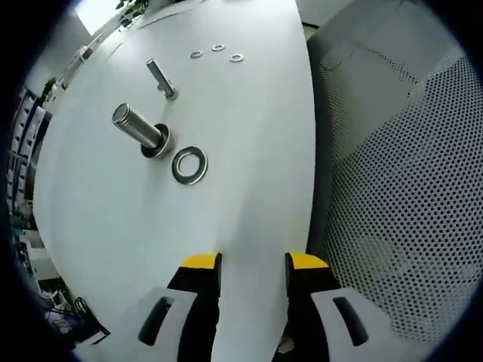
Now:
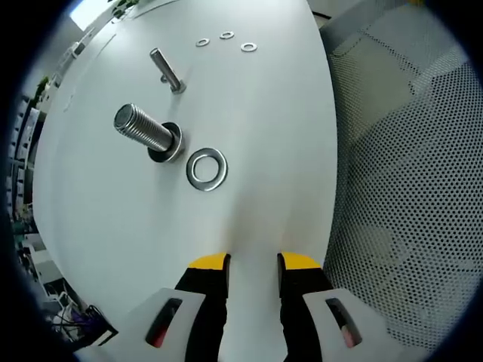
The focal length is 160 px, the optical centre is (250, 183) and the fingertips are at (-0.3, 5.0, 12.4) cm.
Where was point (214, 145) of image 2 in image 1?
[198, 145]
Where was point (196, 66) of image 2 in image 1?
[190, 75]
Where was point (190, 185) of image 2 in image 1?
[174, 179]
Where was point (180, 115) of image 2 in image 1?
[171, 118]
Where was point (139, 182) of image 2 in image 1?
[132, 177]
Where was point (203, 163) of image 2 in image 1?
[187, 159]
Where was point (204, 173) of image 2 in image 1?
[187, 168]
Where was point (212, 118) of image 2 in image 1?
[198, 121]
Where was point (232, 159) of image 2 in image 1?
[213, 157]
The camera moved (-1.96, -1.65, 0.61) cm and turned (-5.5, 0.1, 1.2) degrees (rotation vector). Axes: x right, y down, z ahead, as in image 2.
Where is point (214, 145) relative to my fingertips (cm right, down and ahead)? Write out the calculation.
Same point in image 1: (198, 145)
Lens distortion: too large to triangulate
Depth ≈ 13.2 cm
Right of the camera = (x - centre x) * depth / focal length = (214 - 250) * 13.2 / 160 = -3.0 cm
Down from the camera = (y - centre y) * depth / focal length = (145 - 183) * 13.2 / 160 = -3.1 cm
Offset = (right, down, depth) - fingertips = (-3.0, -3.1, 13.2) - (-0.3, 5.0, 12.4) = (-2.7, -8.1, 0.8) cm
Would the fingertips close on that exact spot? no
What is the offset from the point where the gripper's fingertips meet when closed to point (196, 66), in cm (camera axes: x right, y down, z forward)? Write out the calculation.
Same point in image 1: (190, 75)
Lens distortion: too large to triangulate
Depth ≈ 14.0 cm
Right of the camera ≈ -6.2 cm
Down from the camera ≈ -13.4 cm
Offset = (right, down, depth) - fingertips = (-6.2, -13.4, 14.0) - (-0.3, 5.0, 12.4) = (-5.9, -18.4, 1.6) cm
Would the fingertips close on that exact spot? no
